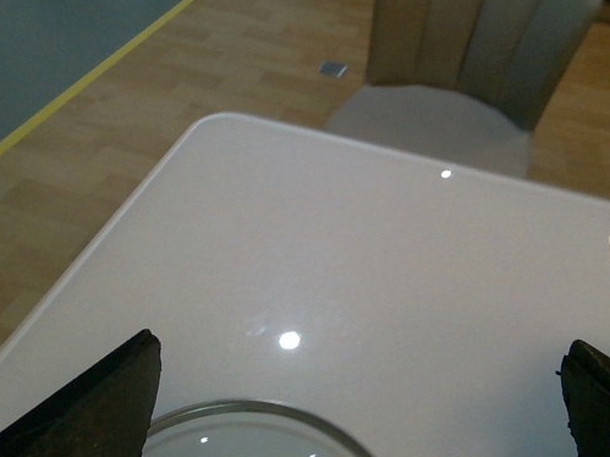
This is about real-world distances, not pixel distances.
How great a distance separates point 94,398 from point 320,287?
381 mm

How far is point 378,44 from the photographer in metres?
1.293

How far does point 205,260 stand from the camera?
468mm

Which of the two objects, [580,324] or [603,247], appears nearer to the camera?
[580,324]

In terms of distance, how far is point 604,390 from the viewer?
0.083 m

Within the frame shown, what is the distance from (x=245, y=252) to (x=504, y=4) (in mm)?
1031

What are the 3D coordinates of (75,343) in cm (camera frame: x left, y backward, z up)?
(18.6, -39.2, -9.3)

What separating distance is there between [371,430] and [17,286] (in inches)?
53.80

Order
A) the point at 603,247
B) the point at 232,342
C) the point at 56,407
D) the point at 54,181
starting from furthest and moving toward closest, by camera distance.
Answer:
the point at 54,181 > the point at 603,247 > the point at 232,342 > the point at 56,407

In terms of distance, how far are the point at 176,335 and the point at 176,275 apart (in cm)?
6.7

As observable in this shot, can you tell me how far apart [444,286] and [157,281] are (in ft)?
0.883

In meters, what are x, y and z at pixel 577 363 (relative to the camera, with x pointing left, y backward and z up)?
(-0.053, -0.092, -0.026)

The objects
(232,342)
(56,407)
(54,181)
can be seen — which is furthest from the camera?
(54,181)

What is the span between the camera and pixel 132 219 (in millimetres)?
502

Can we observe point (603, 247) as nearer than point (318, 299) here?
No

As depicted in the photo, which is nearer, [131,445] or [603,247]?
[131,445]

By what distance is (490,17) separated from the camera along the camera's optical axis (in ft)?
3.958

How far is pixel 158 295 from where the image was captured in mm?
436

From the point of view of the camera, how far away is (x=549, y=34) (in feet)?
3.590

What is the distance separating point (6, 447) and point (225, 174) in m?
0.508

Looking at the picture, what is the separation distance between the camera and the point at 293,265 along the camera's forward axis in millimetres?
471

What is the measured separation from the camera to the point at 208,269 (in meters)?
0.461

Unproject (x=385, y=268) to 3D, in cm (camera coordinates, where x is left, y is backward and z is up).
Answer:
(-7.9, -47.6, -3.9)
